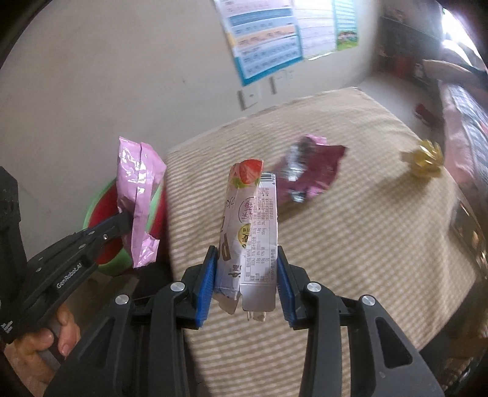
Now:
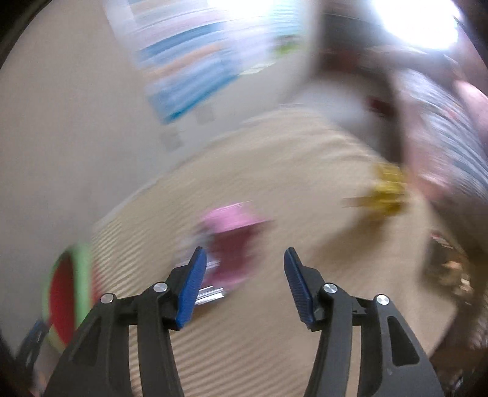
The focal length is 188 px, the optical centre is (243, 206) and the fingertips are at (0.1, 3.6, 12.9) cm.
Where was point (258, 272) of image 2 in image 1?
[333, 188]
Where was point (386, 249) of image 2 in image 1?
[426, 200]
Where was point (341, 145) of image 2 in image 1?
[395, 124]
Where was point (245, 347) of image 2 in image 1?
[321, 247]
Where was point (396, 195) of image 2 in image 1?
[434, 162]
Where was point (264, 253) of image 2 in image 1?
[337, 177]
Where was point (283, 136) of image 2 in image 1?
[349, 108]
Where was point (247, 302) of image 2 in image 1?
[323, 208]
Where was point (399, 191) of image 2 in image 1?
[436, 159]
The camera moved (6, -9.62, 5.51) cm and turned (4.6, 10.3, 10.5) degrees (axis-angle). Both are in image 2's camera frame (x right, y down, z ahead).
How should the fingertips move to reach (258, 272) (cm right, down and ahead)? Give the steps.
In image 1: (333, 188)
Lens distortion: small
Without the rotation = (333, 188) rotated by (-4.6, -10.3, -10.5) degrees = (291, 192)
Shift in y = 192 - 272 = -80 px
Pixels from centre = 192 - 206 = -14 px
Depth = (focal length · move down - pixels from centre · move ahead) / shift = (188 · (-9.62) - (-14) · 5.51) / (-80) = (-1808.56 - (-77.14)) / (-80) = -1731.42 / (-80) = 21.6 cm
Right of the camera ≈ 1.7 cm
Down from the camera ≈ 8.0 cm
Offset = (right, down, depth) - fingertips = (1.7, 8.0, 21.6) - (0.1, 3.6, 12.9) = (1.6, 4.4, 8.7) cm
Would closing now pinch that exact spot? no
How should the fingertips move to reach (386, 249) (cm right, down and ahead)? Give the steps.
In image 1: (426, 200)
Lens distortion: too large to triangulate
Estimated depth ≈ 18.3 cm
Right of the camera ≈ 18.2 cm
Down from the camera ≈ 5.5 cm
Offset = (right, down, depth) - fingertips = (18.2, 5.5, 18.3) - (0.1, 3.6, 12.9) = (18.1, 1.9, 5.4) cm
Would closing now pinch that exact spot? no
